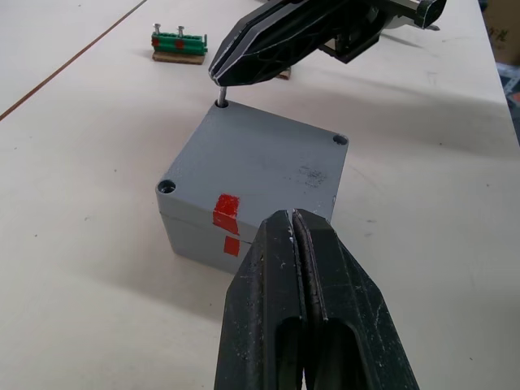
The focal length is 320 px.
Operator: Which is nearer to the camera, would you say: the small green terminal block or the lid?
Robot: the lid
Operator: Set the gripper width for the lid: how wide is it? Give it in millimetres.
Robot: 74 mm
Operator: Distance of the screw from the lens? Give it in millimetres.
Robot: 173 mm
